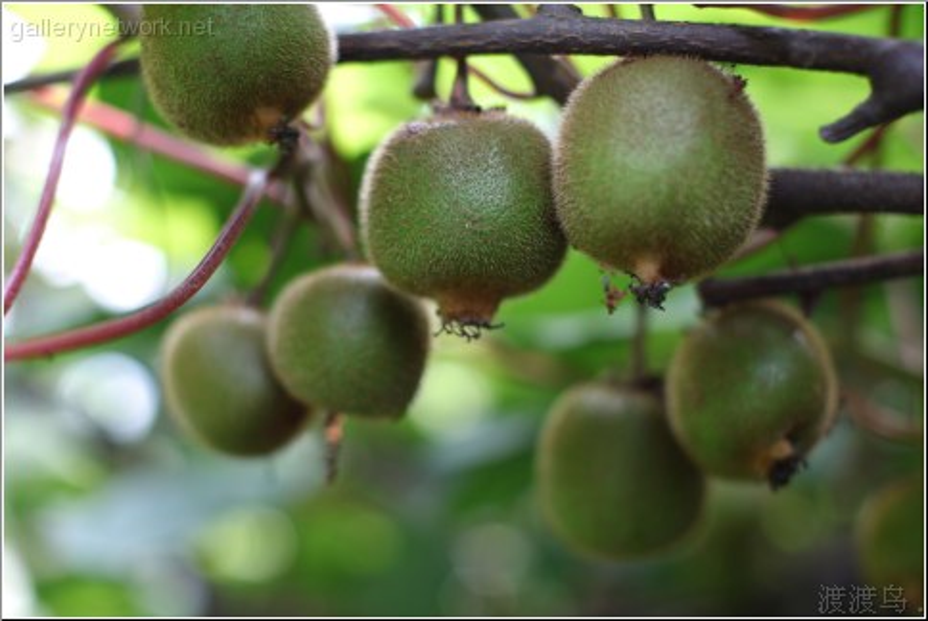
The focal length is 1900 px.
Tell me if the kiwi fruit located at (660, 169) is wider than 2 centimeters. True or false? True
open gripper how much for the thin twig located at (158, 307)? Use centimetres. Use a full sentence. Side to side, the width of the thin twig located at (158, 307) is about 0.4 centimeters.
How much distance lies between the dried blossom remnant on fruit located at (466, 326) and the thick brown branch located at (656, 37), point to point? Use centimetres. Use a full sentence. The distance separating the dried blossom remnant on fruit located at (466, 326) and the thick brown branch located at (656, 37) is roughly 9.8 centimeters.
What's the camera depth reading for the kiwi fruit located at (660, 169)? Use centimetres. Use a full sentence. The z-distance from the camera to the kiwi fruit located at (660, 169) is 41.1 centimeters.
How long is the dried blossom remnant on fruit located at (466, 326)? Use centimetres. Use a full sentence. The estimated length of the dried blossom remnant on fruit located at (466, 326) is 1.6 centimeters.
